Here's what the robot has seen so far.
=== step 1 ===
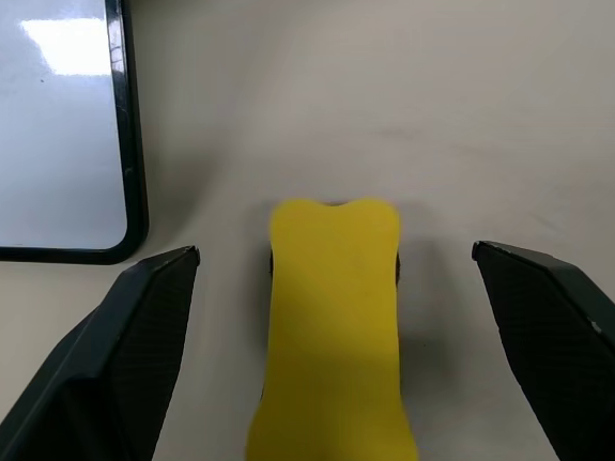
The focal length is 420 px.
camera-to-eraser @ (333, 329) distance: 10 cm
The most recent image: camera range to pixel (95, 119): 11 cm
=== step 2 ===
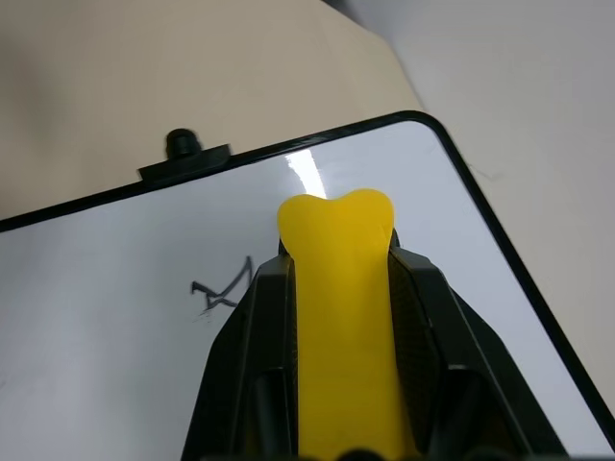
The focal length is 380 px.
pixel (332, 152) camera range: 13 cm
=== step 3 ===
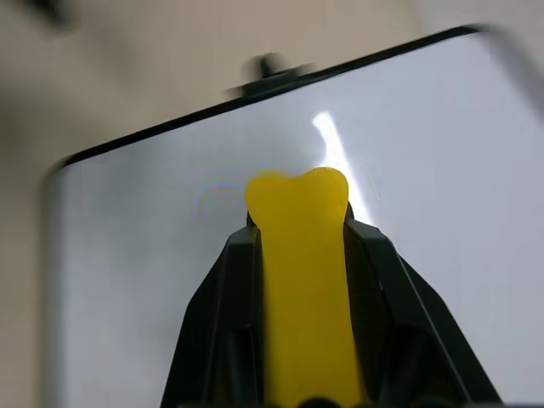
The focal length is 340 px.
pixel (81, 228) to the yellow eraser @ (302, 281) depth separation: 5 cm
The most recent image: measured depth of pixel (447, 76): 13 cm
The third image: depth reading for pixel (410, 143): 12 cm
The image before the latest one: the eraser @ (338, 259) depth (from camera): 10 cm
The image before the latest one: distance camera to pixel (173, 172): 13 cm
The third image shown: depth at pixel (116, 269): 12 cm
